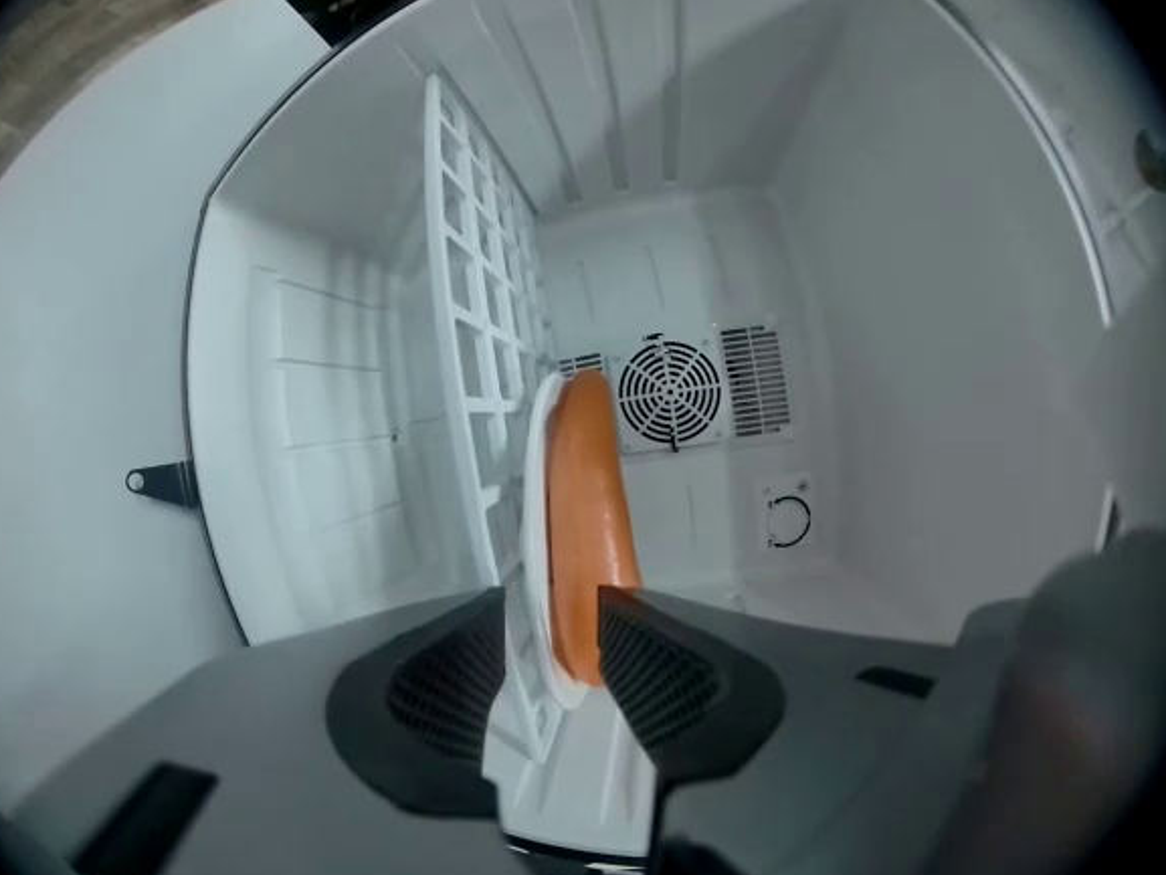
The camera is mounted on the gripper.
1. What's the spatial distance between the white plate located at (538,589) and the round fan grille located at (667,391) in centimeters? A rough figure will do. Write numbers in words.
eighteen centimetres
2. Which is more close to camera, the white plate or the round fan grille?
the white plate
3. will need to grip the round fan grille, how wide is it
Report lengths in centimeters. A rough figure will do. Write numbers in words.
eight centimetres
